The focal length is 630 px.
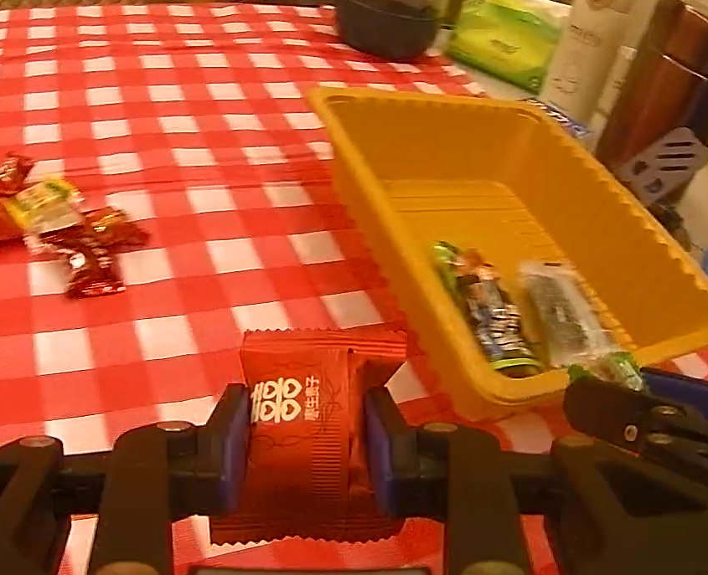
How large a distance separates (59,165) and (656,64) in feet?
1.74

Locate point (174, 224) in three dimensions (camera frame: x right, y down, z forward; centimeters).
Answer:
(-11.3, -3.9, 38.4)

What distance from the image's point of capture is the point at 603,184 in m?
0.44

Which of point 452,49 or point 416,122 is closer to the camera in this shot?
point 416,122

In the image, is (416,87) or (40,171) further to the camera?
(416,87)

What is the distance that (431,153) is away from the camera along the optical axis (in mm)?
481

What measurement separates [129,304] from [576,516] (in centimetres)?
29.2

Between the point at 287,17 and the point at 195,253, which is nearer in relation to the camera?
the point at 195,253

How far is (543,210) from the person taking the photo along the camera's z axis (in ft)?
1.59

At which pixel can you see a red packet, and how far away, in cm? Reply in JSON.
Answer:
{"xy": [306, 430], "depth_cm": 13.7}

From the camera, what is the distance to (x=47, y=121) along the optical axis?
0.44 meters

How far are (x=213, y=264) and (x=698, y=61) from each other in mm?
473

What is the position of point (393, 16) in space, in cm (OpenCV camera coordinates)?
(4.6, -29.2, 63.3)

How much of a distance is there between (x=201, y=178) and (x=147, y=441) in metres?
0.35

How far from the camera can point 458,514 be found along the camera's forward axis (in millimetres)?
78

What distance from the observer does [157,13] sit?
644mm

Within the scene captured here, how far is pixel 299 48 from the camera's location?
0.63m

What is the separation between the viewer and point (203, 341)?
1.057 ft
